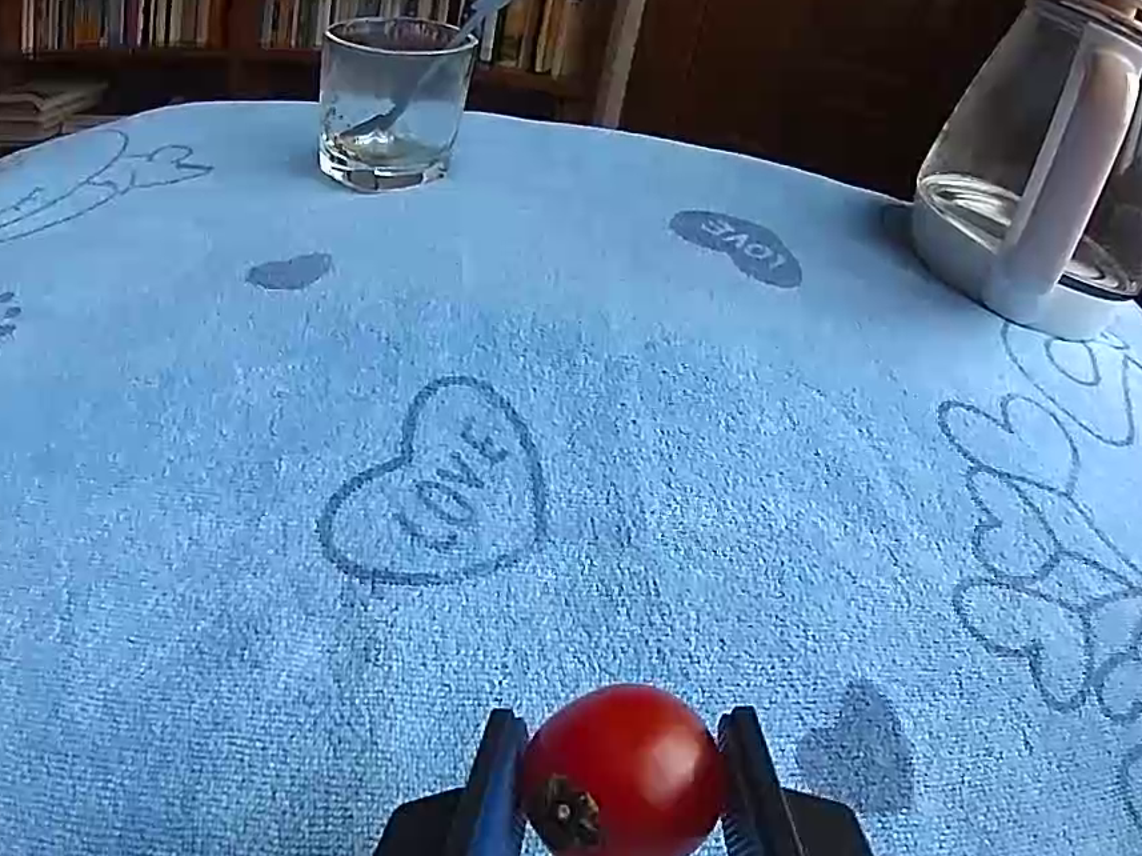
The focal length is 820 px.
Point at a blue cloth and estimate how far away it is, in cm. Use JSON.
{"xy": [137, 530], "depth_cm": 17.6}
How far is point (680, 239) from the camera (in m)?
0.370
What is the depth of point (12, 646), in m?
0.143
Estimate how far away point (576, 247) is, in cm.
33.6
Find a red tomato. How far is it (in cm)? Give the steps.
Location: (618, 776)
Endpoints: (541, 835), (705, 729)
Size in the image = sqrt((705 - 541)**2 + (835 - 729)**2) = 195 px
Physical size ~ 2.7 cm
Distance = focal length * physical size / size in the image = 820 * 2.7 / 195 = 11.4 cm
